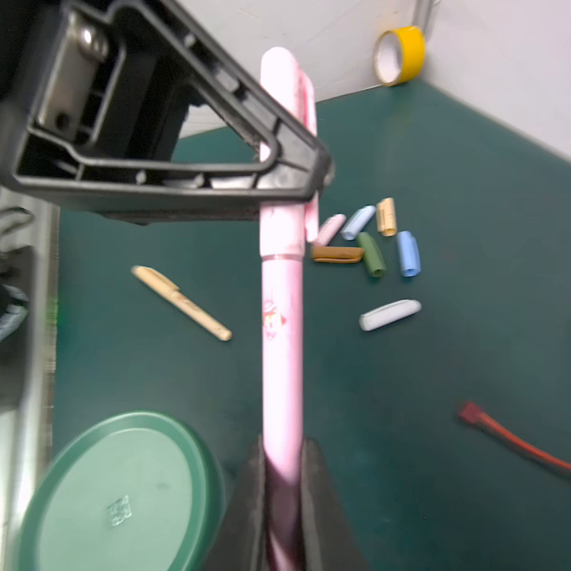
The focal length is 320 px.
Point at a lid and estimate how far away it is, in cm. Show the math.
Location: (127, 494)
Edge pixels: (36, 491), (222, 491)
Span in the image = 222 − 36 = 186 px
Actual span ≈ 8.1 cm
Depth = focal length × actual span / span in the image = 320 × 8.1 / 186 = 13.9 cm
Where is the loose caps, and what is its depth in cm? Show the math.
Location: (372, 255)
Edge pixels: (362, 232), (380, 277)
Span in the image = √((380 − 362)² + (277 − 232)²) = 48 px
Actual span ≈ 5.7 cm
Depth = focal length × actual span / span in the image = 320 × 5.7 / 48 = 38.0 cm
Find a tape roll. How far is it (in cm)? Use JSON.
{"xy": [400, 54], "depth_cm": 61.1}
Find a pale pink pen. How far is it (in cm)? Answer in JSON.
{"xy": [282, 346], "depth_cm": 8.4}
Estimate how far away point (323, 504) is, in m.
0.068
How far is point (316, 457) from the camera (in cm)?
8.3
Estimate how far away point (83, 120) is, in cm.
8.9
